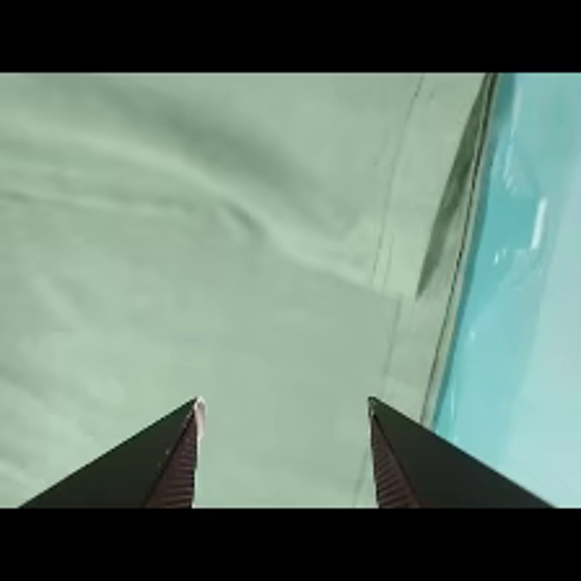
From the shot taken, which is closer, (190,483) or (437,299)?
(190,483)

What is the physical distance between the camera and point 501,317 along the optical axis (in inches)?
11.81

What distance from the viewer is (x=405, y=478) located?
0.129 metres

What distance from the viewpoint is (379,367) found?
0.328m

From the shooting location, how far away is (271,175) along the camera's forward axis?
11.94 inches

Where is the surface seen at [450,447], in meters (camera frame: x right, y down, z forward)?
(0.043, 0.027, 0.129)

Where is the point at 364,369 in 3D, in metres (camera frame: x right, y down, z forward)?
(0.062, 0.026, 0.330)

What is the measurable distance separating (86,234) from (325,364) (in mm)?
155

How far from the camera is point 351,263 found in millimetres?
310

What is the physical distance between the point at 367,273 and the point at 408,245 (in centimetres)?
2.6

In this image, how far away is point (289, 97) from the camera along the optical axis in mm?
288

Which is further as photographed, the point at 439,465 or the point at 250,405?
the point at 250,405

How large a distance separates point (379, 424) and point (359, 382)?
18.9 cm

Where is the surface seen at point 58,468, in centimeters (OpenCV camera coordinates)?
(-13.5, 10.2, 41.5)

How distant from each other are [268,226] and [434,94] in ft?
0.330

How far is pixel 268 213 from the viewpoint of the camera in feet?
1.020

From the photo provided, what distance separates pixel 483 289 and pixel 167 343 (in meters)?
0.179

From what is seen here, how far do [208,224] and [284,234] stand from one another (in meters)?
0.041

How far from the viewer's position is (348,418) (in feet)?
1.128

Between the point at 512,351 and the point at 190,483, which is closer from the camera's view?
the point at 190,483

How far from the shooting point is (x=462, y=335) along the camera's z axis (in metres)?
0.309
